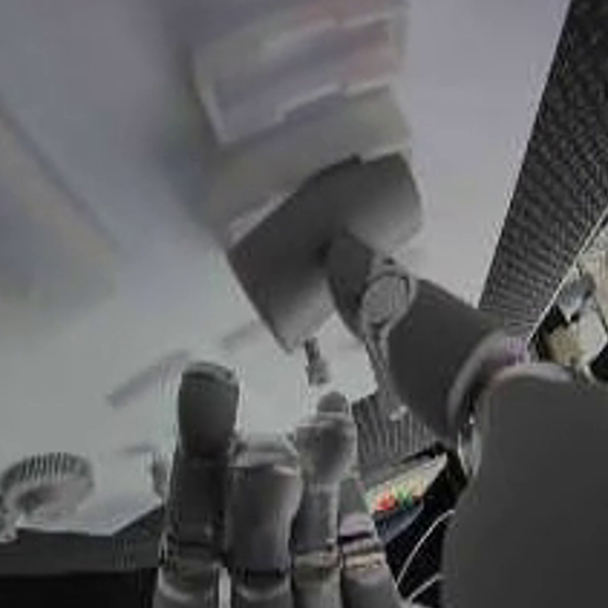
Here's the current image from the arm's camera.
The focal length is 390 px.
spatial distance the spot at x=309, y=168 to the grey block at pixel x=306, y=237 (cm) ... 2.0
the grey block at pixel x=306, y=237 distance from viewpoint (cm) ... 12.1
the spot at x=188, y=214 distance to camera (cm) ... 14.2
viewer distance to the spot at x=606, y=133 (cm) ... 16.5
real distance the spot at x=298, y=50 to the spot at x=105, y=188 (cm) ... 6.7
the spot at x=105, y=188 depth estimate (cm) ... 12.3
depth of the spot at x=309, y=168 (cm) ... 12.7
